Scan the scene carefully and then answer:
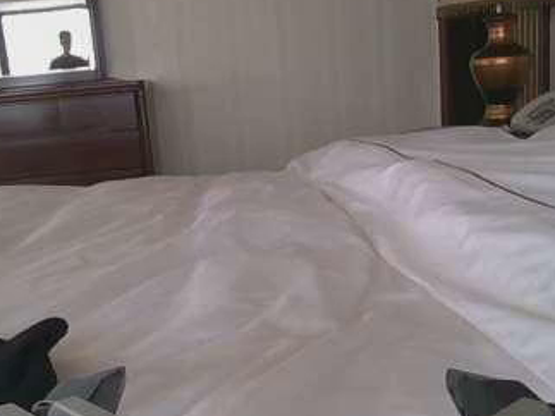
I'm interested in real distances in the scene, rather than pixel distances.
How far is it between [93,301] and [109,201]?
62.0cm

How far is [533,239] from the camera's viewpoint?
2.004 ft

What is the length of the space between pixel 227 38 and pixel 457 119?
130.1 centimetres

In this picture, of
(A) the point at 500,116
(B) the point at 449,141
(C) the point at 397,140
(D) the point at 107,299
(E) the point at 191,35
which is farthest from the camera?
(E) the point at 191,35

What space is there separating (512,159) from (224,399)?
65.1cm

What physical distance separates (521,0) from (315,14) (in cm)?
150.6

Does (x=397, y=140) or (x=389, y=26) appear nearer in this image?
(x=397, y=140)

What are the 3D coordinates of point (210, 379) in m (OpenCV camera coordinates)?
(-0.052, 0.131, 0.511)

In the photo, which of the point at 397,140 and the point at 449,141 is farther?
the point at 397,140

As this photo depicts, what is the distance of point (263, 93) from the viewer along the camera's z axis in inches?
144.12

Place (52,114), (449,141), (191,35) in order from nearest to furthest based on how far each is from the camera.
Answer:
(449,141) < (52,114) < (191,35)

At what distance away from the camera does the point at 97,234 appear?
1.04 m

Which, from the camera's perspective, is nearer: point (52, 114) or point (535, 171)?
point (535, 171)

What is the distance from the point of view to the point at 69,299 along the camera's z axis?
0.72 metres

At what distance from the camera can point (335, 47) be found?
11.990ft

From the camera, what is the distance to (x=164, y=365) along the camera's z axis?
55.8 cm

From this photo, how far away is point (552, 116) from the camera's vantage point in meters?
2.09

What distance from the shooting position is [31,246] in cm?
99.2

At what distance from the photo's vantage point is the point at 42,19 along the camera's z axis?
11.272 feet

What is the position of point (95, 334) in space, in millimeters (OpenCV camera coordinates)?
(-175, 121, 636)

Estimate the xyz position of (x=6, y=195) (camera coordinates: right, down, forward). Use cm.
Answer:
(-61.0, -2.9, 149.0)

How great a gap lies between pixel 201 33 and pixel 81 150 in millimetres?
945

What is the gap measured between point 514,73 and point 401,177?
1582 mm
